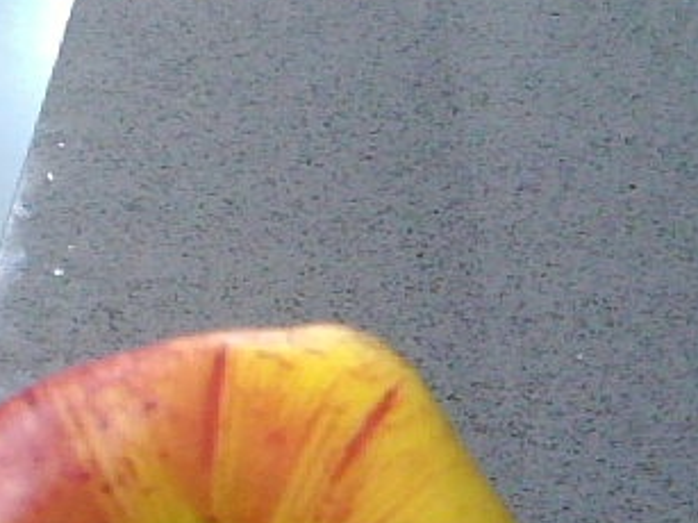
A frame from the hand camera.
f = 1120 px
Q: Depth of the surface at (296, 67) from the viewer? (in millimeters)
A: 788 mm
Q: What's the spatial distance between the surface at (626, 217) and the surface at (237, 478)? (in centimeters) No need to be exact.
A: 61 cm
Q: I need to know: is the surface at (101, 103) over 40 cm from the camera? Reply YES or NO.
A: YES
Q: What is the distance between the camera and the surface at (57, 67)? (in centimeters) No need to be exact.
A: 77 cm
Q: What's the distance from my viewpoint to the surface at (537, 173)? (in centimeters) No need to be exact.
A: 71 cm
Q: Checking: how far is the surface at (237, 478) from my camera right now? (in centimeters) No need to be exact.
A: 10 cm
